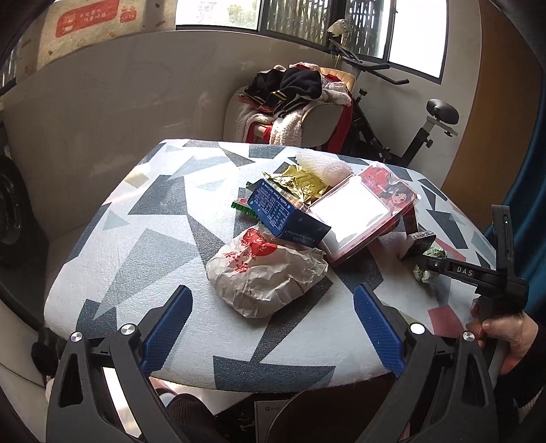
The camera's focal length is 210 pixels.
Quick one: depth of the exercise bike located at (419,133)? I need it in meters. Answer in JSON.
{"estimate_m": 0.87}
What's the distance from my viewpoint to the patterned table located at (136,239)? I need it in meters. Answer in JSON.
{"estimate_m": 0.26}
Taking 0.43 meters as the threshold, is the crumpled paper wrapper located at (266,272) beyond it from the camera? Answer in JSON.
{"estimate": false}
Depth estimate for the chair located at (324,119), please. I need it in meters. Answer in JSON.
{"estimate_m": 0.90}
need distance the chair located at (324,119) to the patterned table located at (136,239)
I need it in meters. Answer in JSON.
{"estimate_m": 0.95}
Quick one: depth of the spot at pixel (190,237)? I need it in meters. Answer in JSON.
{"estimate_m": 0.28}
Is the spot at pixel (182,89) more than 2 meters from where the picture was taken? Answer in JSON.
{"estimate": false}
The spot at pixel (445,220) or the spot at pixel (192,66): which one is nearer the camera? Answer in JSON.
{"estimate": "spot at pixel (445,220)"}
